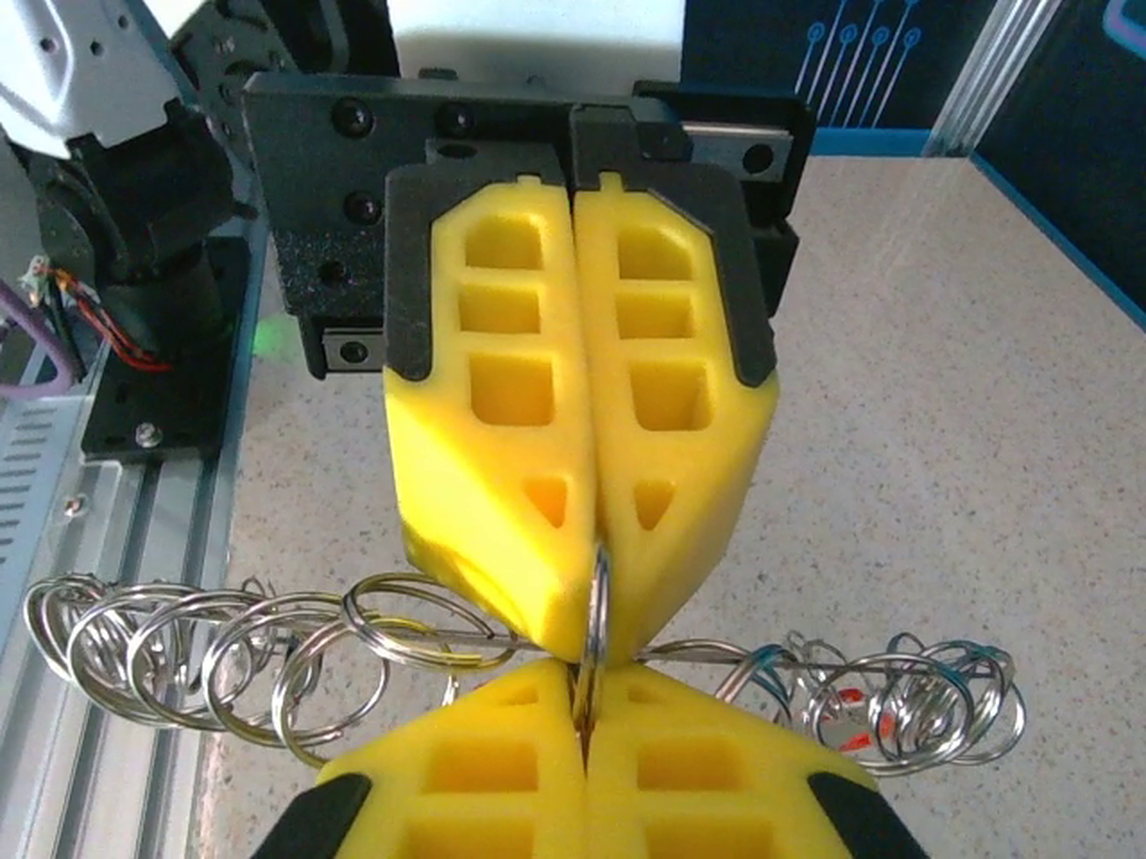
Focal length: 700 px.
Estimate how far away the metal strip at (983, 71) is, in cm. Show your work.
Real size: about 5.3 cm
Edges: (966, 62), (1010, 87)
Apparent size = sqrt((1010 - 966)^2 + (87 - 62)^2) = 51 px
Distance = focal length * real size / apparent size = 700 * 5.3 / 51 = 72.7 cm
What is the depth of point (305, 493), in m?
0.388
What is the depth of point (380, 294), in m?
0.137
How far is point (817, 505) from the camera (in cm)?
42.4
